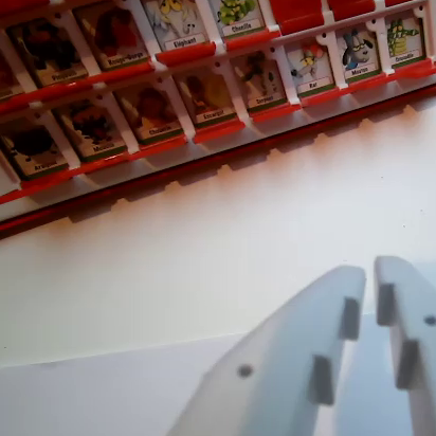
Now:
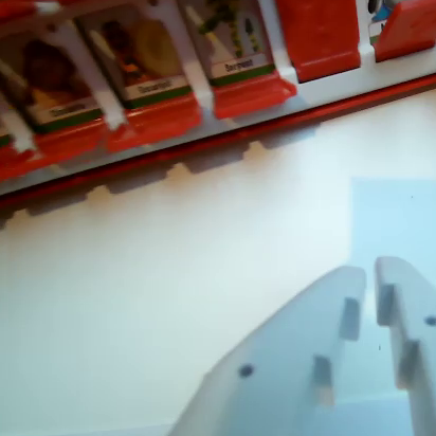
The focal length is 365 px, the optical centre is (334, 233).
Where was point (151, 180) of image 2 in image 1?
[208, 176]
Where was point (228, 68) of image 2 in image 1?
[258, 101]
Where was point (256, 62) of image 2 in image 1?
[275, 97]
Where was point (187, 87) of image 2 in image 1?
[233, 113]
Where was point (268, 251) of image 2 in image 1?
[286, 218]
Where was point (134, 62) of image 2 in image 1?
[203, 100]
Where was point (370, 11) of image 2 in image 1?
[344, 64]
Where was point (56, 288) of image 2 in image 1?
[146, 247]
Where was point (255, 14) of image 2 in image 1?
[274, 69]
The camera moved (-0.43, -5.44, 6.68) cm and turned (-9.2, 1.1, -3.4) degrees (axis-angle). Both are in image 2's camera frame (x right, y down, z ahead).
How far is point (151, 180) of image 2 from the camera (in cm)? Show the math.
Match in image 1: (208, 176)
Lens distortion: small
Corrected for the turn = (208, 176) rotated by (9.2, -1.1, 3.4) degrees = (200, 105)
Shift in y = 105 - 180 = -75 px
Pixels from centre = 105 - 233 = -128 px
Depth = (focal length * move down - pixels from centre * move ahead) / shift = (365 * (-5.44) - (-128) * 6.68) / (-75) = (-1985.6 - (-855.04)) / (-75) = -1130.56 / (-75) = 15.1 cm
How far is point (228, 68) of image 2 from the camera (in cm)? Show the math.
Match in image 1: (258, 101)
Lens distortion: small
Corrected for the turn = (258, 101) rotated by (9.2, -1.1, 3.4) degrees = (255, 24)
Shift in y = 24 - 68 = -44 px
Pixels from centre = 24 - 233 = -209 px
Depth = (focal length * move down - pixels from centre * move ahead) / shift = (365 * (-5.44) - (-209) * 6.68) / (-44) = (-1985.6 - (-1396.12)) / (-44) = -589.48 / (-44) = 13.4 cm
